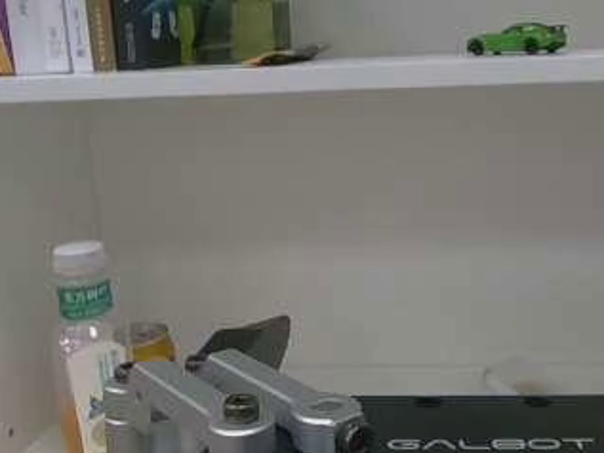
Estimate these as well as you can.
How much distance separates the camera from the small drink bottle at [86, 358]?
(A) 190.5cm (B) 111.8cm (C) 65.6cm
(C) 65.6cm
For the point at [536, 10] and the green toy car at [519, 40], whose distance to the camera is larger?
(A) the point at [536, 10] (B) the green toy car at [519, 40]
(A) the point at [536, 10]
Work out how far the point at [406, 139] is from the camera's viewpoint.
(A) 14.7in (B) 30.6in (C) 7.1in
(B) 30.6in
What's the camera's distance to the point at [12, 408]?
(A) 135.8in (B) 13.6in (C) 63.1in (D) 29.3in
(D) 29.3in
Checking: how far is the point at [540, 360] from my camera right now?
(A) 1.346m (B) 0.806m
(B) 0.806m
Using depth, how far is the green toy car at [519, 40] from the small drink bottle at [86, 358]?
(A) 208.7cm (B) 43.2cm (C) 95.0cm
(B) 43.2cm
